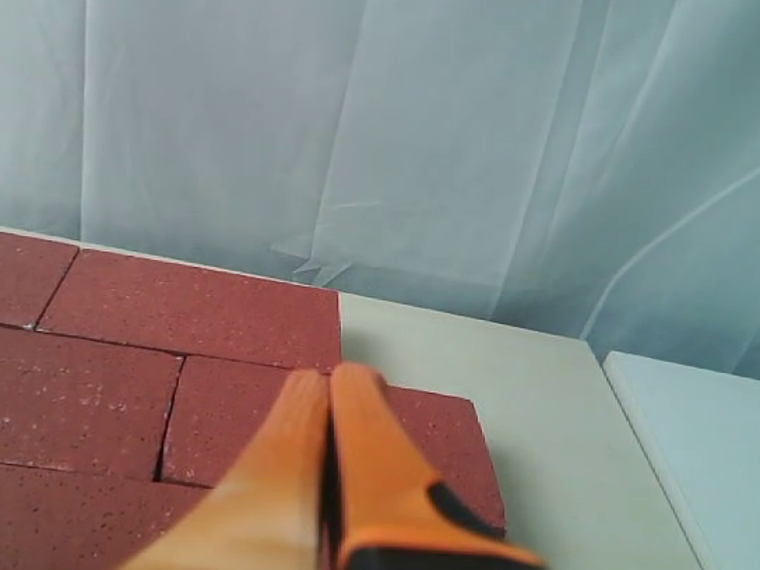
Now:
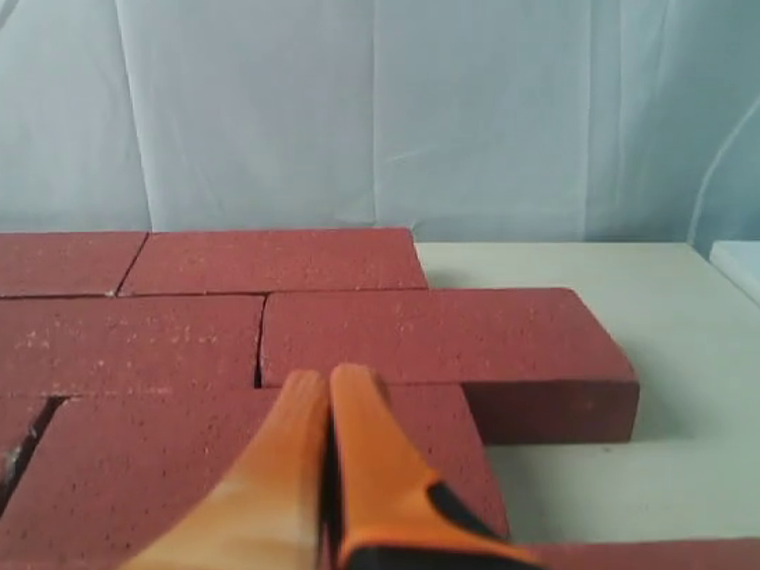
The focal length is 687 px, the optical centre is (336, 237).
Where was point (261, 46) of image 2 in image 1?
[231, 78]
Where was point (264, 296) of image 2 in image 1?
[183, 359]
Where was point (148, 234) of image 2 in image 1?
[79, 250]
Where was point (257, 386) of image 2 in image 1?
[156, 478]
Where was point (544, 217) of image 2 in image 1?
[467, 291]
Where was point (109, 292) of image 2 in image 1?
[28, 325]
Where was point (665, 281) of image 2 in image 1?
[558, 383]
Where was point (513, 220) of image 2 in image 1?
[438, 287]
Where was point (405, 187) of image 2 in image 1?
[344, 238]
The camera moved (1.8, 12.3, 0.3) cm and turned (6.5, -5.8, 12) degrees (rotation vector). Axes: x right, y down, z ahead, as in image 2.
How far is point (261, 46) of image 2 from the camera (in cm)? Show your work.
In image 1: (231, 78)
Lens distortion: small
With the camera's turn undone = (231, 78) rotated by (-6.5, 5.8, -12) degrees = (280, 176)
Parallax in y = 176 - 46 = 130 px
Pixels from centre = 176 - 237 = -61 px
Depth = (focal length * move down - pixels from centre * move ahead) / parallax = (687 * 12.3 - (-61) * 0.3) / 130 = (8450.1 - (-18.3)) / 130 = 8468.4 / 130 = 65.1 cm
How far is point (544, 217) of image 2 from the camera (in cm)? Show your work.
In image 1: (467, 291)
Lens distortion: small
With the camera's turn undone = (467, 291) rotated by (-6.5, 5.8, -12) degrees = (560, 335)
Parallax in y = 335 - 217 = 118 px
Pixels from centre = 335 - 237 = 98 px
Depth = (focal length * move down - pixels from centre * move ahead) / parallax = (687 * 12.3 - 98 * 0.3) / 118 = (8450.1 - 29.4) / 118 = 8420.7 / 118 = 71.4 cm
